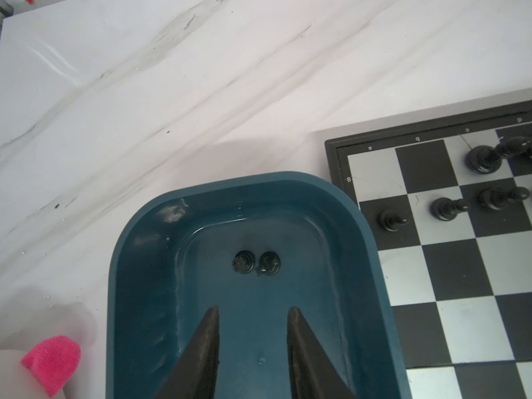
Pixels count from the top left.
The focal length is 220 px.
[request] To retreat from the black pawn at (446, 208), should a gripper at the image's centre head left or right in the picture?
A) left
B) right
[reply] A)
[request] A vertical line starts at the photo's centre and slides sideways. To reach a side edge without ever crossing the black chessman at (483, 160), which way should it slide, left or right?
A) right
B) left
[reply] B)
[request] Compared with the spot now at the image centre, does the black pawn slip out of the picture later or earlier when the camera turns right?
A) later
B) earlier
[reply] A)
[request] Would the board at (479, 273) appear on the right or left if this photo were shown mirrored?
A) right
B) left
[reply] B)
